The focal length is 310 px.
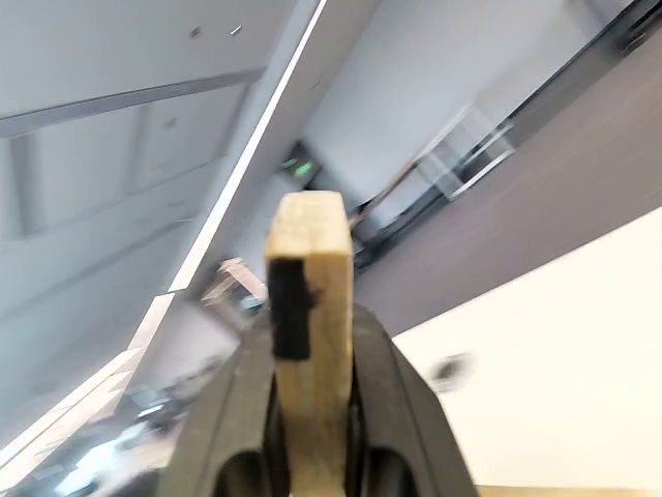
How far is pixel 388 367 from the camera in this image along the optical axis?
6.7 cm

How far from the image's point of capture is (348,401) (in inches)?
2.48

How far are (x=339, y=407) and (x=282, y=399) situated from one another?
11mm

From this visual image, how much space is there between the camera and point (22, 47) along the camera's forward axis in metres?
1.190

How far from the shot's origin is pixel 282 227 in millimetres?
62

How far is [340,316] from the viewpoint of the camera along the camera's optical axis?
5.7cm

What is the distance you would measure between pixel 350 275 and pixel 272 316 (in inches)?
0.63

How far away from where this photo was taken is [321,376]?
0.061 meters

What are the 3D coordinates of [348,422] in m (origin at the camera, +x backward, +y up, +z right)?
(-0.063, -0.031, 0.004)

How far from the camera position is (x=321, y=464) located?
2.59 inches

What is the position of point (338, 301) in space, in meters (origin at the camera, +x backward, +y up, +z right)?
(-0.056, -0.006, 0.002)

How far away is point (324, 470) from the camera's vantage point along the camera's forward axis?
0.217 feet

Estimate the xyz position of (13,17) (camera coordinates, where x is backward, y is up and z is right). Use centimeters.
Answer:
(-110.0, 94.4, -116.9)

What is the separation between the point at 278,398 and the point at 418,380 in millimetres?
29

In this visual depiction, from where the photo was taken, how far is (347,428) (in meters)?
0.064
